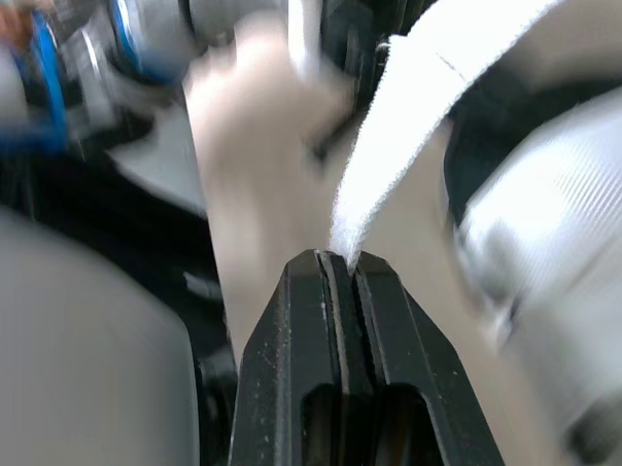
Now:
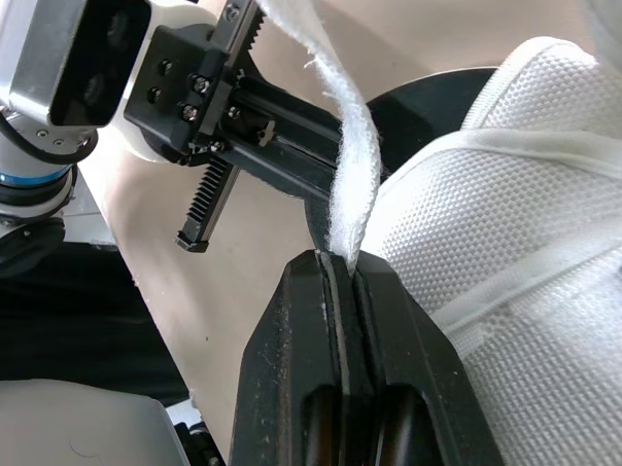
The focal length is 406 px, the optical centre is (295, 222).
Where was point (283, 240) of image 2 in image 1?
[385, 203]
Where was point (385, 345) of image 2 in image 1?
on the gripper
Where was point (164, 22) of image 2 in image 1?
out of view
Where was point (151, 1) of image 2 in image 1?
out of view
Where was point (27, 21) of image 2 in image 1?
out of view
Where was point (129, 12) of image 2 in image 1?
out of view
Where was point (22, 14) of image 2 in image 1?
out of view
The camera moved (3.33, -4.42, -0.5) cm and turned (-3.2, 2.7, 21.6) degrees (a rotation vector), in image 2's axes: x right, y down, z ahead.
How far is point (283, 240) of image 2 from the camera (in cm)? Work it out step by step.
Same point in image 1: (385, 203)
Lens distortion: small
With the camera's turn undone = (385, 203) rotated by (3.2, -2.7, -21.6) degrees = (349, 153)
Shift in y = 153 - 240 = -87 px
Pixels from centre = 153 - 222 = -69 px
Depth = (focal length * move down - pixels from centre * move ahead) / shift = (406 * (-4.42) - (-69) * (-0.5)) / (-87) = (-1794.52 - 34.5) / (-87) = -1829.02 / (-87) = 21.0 cm
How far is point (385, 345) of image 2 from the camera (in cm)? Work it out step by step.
Same point in image 1: it moves with the camera, so can't triangulate
Estimated depth ≈ 6.0 cm
